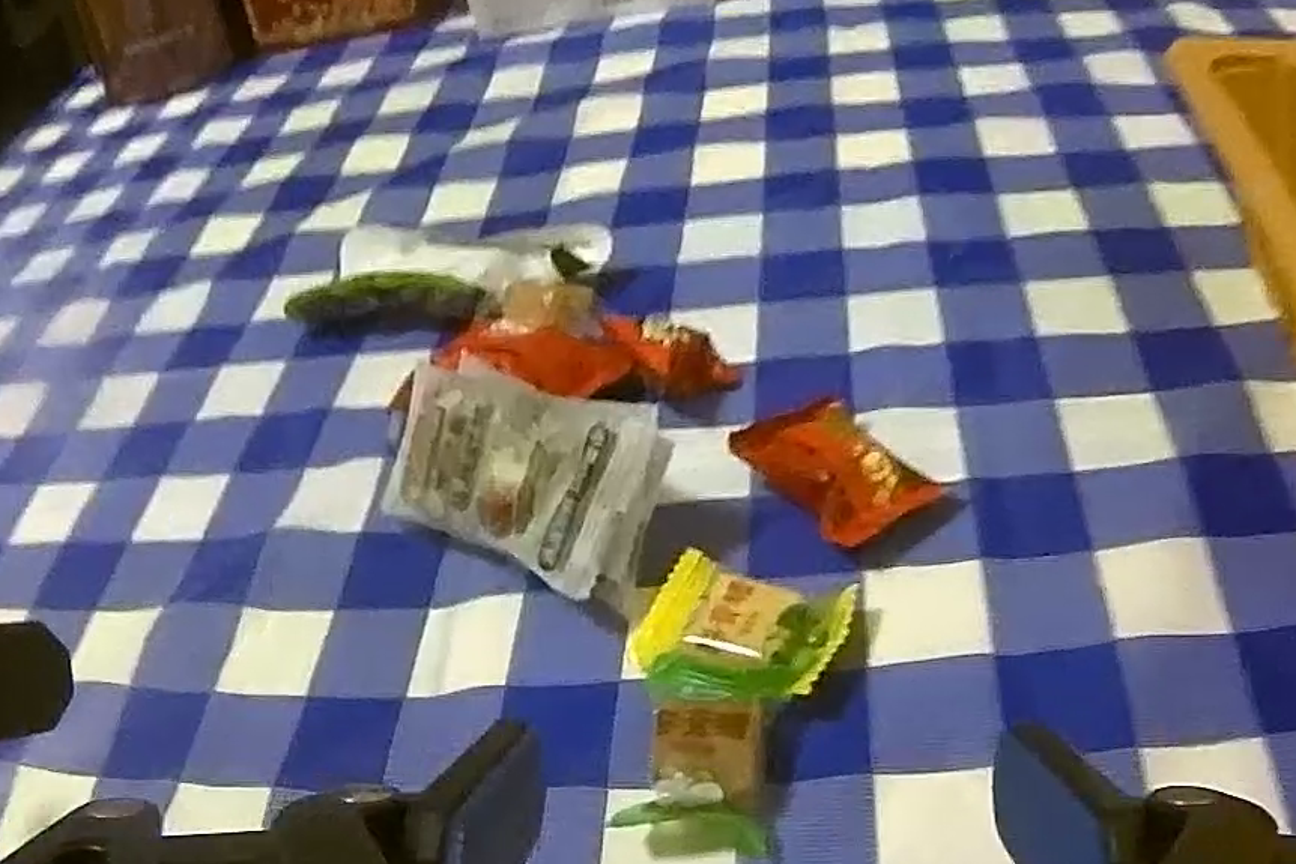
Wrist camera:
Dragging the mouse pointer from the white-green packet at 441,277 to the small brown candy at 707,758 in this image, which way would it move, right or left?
right
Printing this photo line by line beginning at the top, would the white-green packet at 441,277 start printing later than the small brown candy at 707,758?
no
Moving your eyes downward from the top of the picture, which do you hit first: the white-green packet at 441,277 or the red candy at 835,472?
the white-green packet
